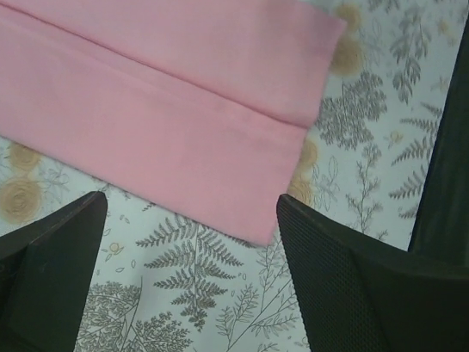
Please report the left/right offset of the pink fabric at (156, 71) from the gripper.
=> 1.3 in left.
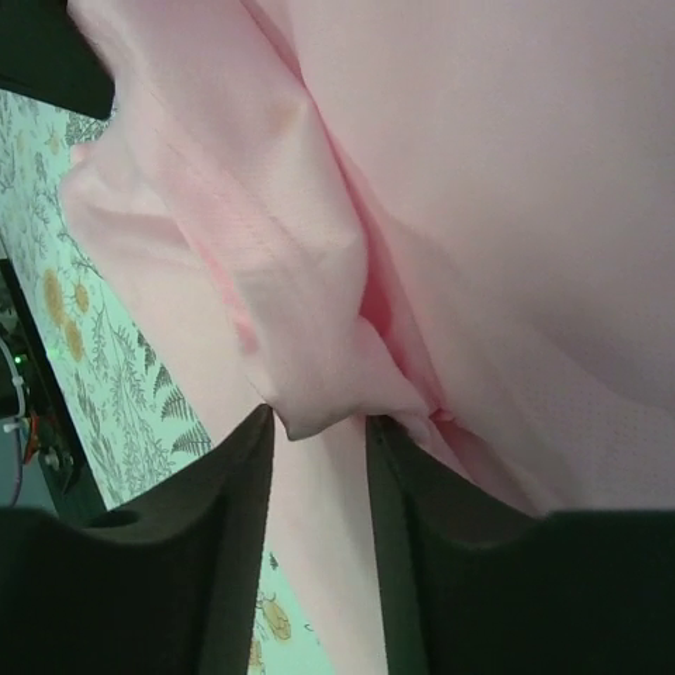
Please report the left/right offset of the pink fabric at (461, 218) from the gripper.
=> 1.4 in right.
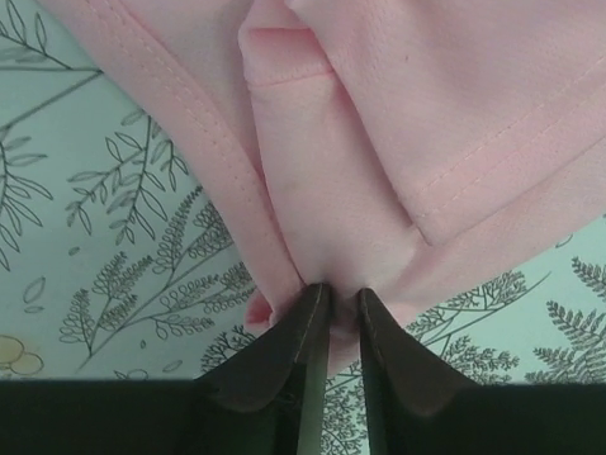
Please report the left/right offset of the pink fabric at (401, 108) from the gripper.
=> 0.6 in right.
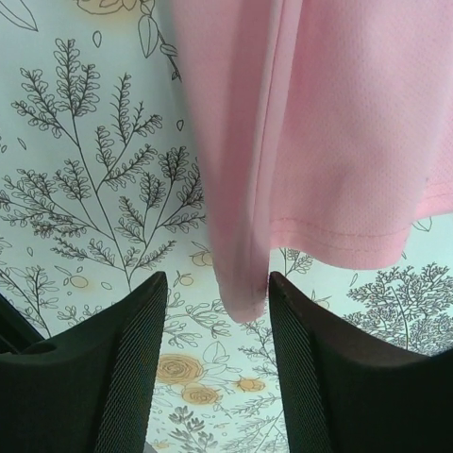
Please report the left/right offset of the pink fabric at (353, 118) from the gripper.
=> 1.6 in right.
